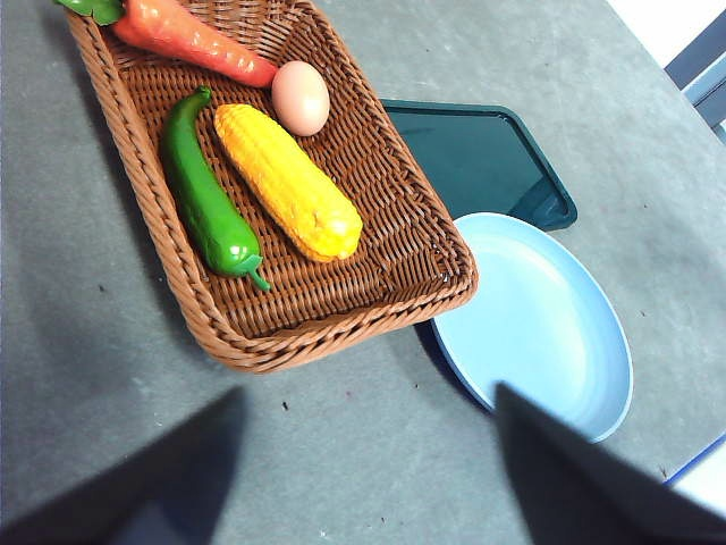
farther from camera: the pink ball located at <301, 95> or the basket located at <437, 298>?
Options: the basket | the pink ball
the pink ball
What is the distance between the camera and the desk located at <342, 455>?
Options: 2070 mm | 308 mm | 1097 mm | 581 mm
308 mm
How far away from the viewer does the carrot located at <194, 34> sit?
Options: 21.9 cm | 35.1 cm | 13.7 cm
35.1 cm
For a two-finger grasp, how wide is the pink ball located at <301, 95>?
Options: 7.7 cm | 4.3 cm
4.3 cm
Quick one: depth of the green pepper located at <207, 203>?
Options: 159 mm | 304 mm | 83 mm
304 mm
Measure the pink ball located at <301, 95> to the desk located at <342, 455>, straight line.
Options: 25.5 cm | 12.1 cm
25.5 cm
